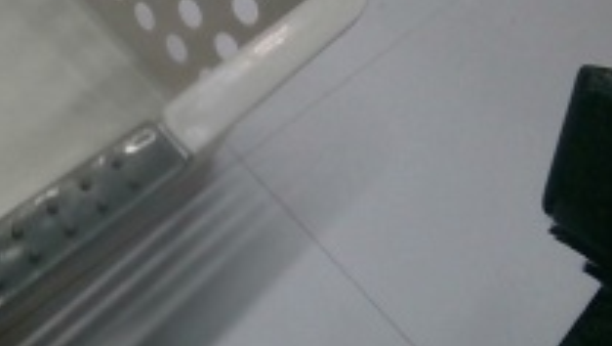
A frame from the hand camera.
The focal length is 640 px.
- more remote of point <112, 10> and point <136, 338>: Point <112, 10>.
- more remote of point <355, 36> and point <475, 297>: Point <355, 36>.
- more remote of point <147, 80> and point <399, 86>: Point <399, 86>.
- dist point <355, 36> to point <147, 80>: 3 inches.
